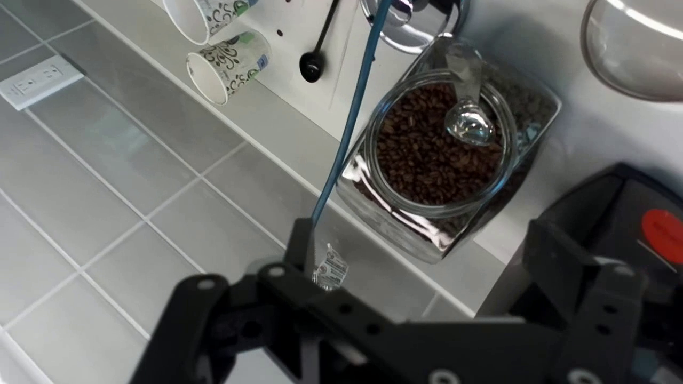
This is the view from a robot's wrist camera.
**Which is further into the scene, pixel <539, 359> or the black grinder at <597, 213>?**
the black grinder at <597, 213>

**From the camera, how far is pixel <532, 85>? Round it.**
approximately 35 centimetres

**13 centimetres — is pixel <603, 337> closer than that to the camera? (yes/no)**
yes

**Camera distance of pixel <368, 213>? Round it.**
approximately 39 centimetres

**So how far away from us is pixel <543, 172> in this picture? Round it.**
approximately 46 centimetres

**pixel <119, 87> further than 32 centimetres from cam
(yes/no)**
yes

